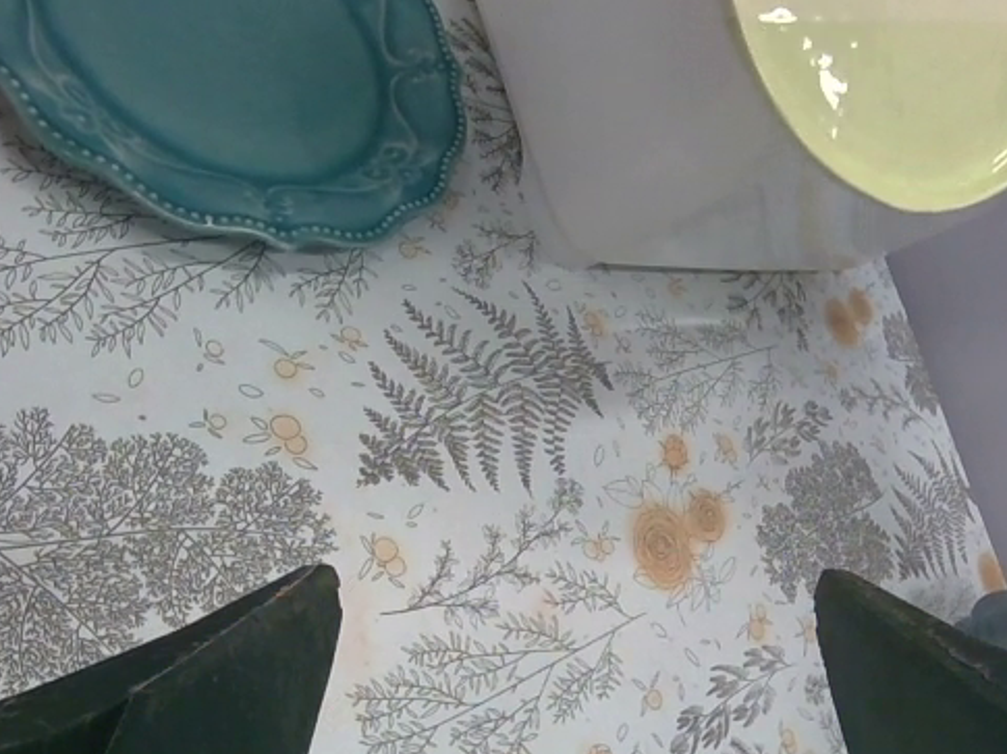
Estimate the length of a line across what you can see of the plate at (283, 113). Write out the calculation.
Real span ≈ 17.6 cm
Edge pixels: (23, 115), (461, 115)
Apparent span = 461 − 23 = 438 px
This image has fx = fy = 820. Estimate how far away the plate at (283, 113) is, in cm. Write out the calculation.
Distance from the camera = focal length × real span / apparent span = 820 × 17.6 / 438 = 32.9 cm
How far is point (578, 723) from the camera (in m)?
0.353
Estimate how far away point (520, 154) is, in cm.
42.9
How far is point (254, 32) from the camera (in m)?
0.334
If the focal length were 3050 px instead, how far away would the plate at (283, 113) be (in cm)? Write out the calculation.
Distance from the camera = focal length × real span / apparent span = 3050 × 17.6 / 438 = 122.6 cm
